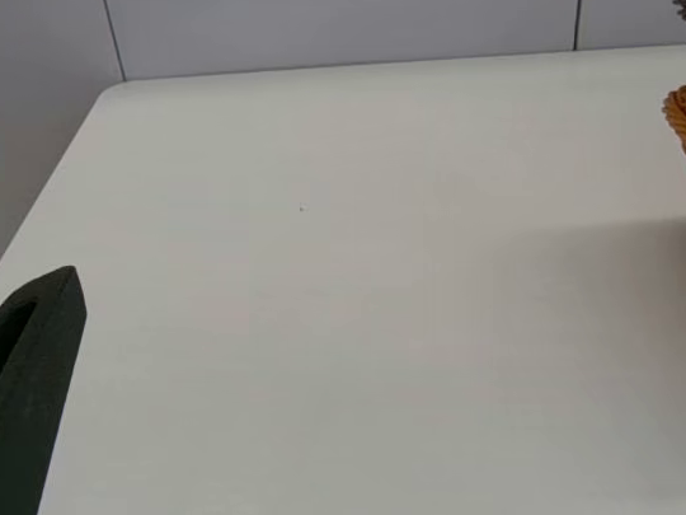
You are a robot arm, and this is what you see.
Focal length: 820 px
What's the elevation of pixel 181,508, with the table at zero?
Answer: 0.0 cm
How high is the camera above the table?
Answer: 29.0 cm
